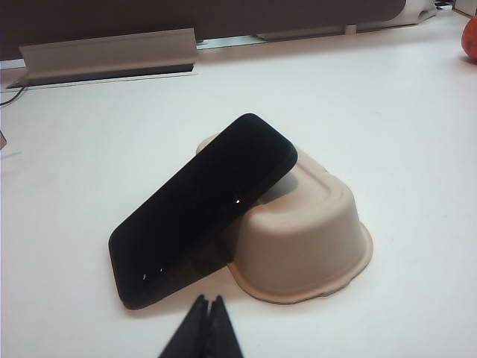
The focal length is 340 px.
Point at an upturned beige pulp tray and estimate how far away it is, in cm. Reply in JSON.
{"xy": [305, 239], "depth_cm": 22.2}
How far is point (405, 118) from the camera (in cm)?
42.4
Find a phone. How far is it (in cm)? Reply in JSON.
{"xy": [197, 209], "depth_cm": 24.8}
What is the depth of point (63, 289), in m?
0.260
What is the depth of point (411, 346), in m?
0.203
